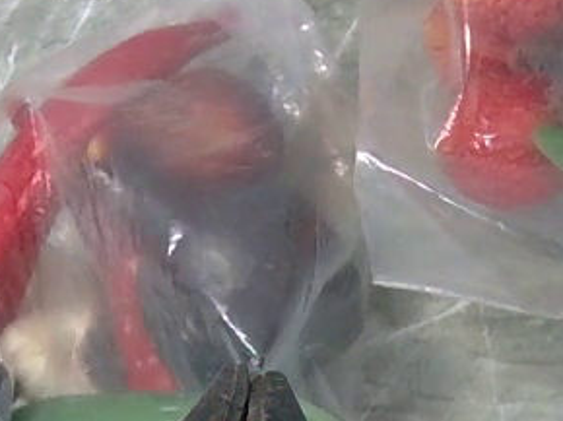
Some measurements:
Q: please estimate depth for point (327,171)
In mm, please. Reply in plain English.
A: Maybe 242 millimeters.
Q: camera distance: point (472,383) less than point (484,57)? Write 1 for yes and 0 for no.
A: 0
Q: Depth reading at point (332,381)? In mm, please. Reply in plain English.
A: I'd say 236 millimeters.
Q: How far would I have to move to get from point (484,57) to point (332,381) in a straight line? In mm, please. Reply in plain English.
A: Estimated: 112 millimeters.
